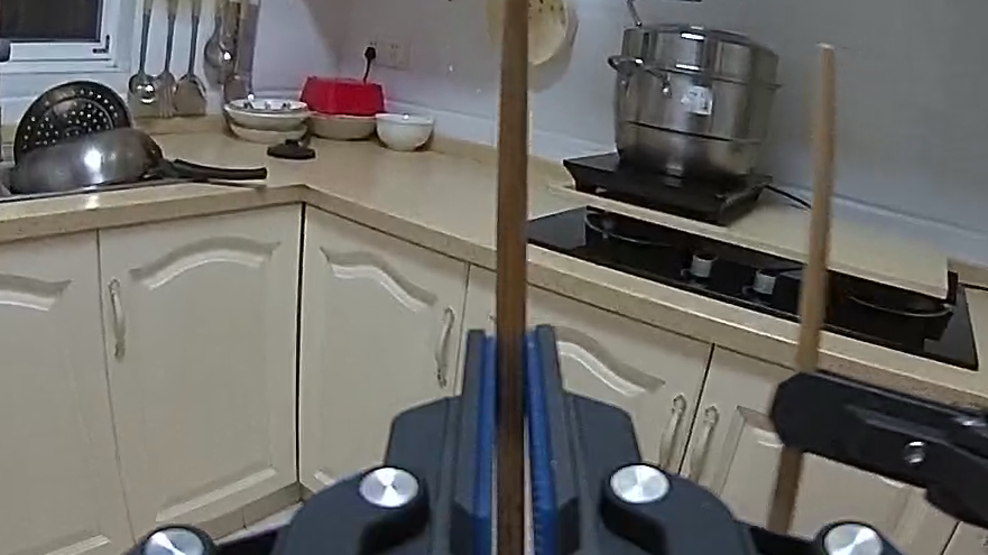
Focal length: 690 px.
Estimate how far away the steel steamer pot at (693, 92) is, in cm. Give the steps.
Real size ≈ 24.8 cm
Edges: (672, 175), (702, 26)
Apparent size = √((702 - 672)² + (175 - 26)²) = 152 px
Depth = focal length · real size / apparent size = 690 · 24.8 / 152 = 112.6 cm
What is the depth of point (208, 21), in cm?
164.1
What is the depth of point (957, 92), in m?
1.124
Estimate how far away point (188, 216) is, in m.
1.101
